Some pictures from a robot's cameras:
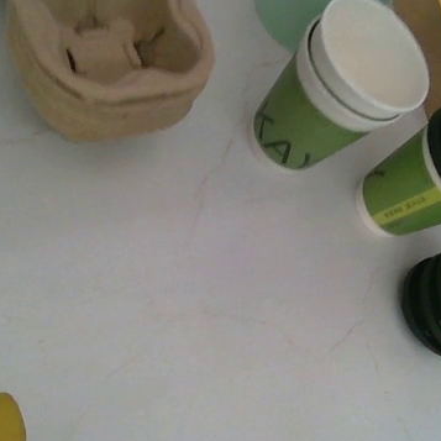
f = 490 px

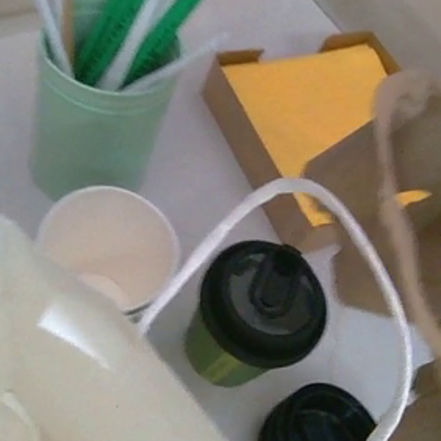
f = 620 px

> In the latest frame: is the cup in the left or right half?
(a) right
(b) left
(b)
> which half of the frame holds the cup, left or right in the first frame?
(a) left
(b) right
(b)
